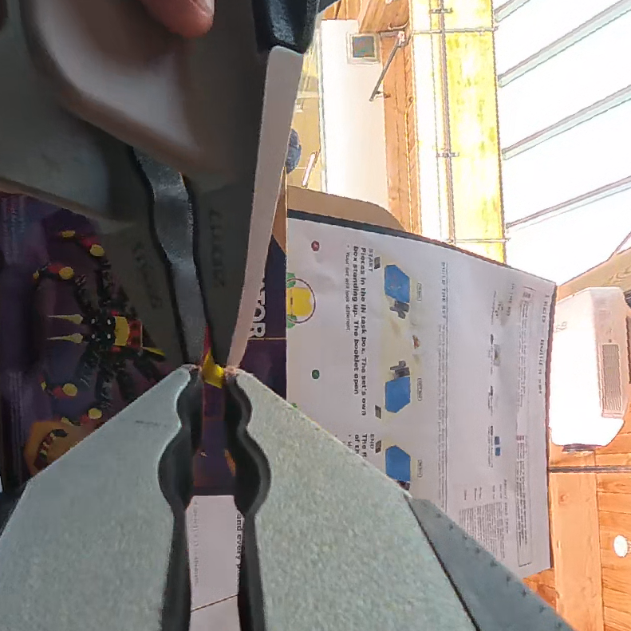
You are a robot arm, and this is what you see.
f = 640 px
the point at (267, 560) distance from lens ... 0.08 metres
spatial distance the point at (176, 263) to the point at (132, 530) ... 0.08 metres
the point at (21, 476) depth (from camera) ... 0.29 metres
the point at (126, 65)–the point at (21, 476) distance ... 0.23 metres
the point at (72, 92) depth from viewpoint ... 0.11 metres
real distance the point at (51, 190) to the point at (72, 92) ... 0.03 metres
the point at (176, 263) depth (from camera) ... 0.15 metres
